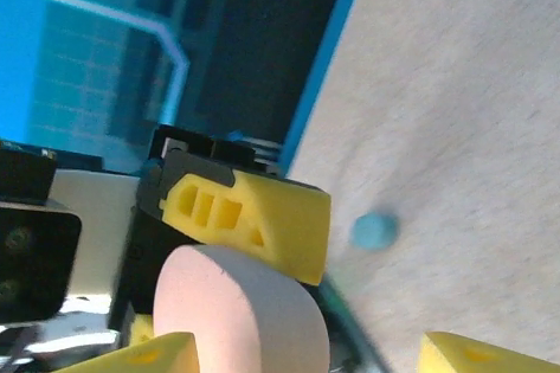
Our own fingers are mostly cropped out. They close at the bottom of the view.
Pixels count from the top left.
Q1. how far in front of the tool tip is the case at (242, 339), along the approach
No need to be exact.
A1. Roughly 8 millimetres

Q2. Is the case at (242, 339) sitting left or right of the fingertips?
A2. Left

